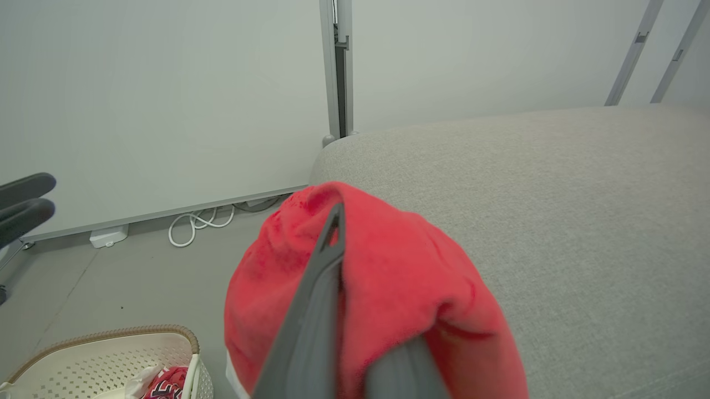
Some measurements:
Question: Which is the more faraway one, point (83,240) or the red lettered jersey at (166,382)?
Answer: point (83,240)

Question: What's the depth of point (343,101) in this frame? (in inches)
Answer: 30.5

Question: Please report the distance between the lens and point (79,149). (in inches)
Answer: 25.6

Question: At what distance from the camera does point (596,138) appear? (in inches)
Answer: 17.3

Question: Would point (518,262) be more than 15 inches from the camera in this shot?
Answer: no

Question: How far from point (343,101) is the red lettered jersey at (166,382)? (in inches)
Answer: 28.5

Question: does point (522,15) exceed 48 inches in distance from the camera
Answer: no

Question: Camera distance of point (512,300)? (in inches)
Answer: 8.7

